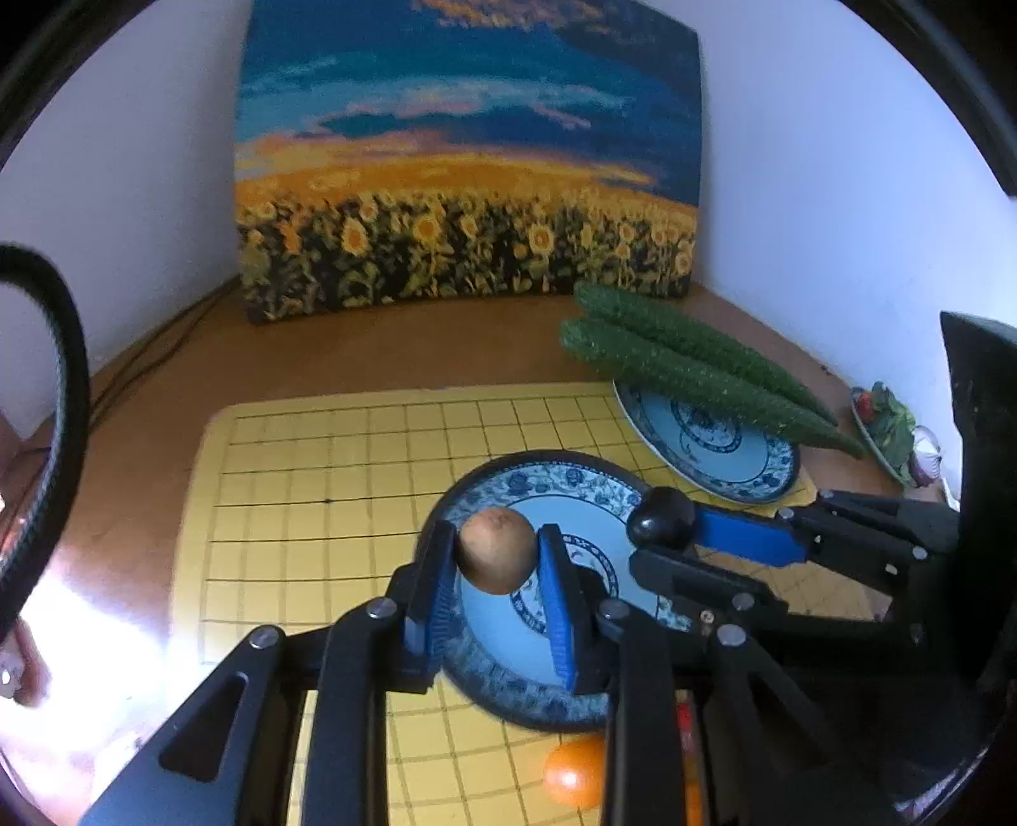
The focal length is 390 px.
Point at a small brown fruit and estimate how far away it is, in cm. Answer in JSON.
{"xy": [496, 549], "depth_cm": 10.6}
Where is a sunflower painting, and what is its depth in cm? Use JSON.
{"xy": [466, 159], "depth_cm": 27.5}
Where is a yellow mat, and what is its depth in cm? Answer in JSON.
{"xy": [306, 483], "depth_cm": 19.9}
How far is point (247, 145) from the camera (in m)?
0.203
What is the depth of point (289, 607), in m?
0.154
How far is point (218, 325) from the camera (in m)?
0.284
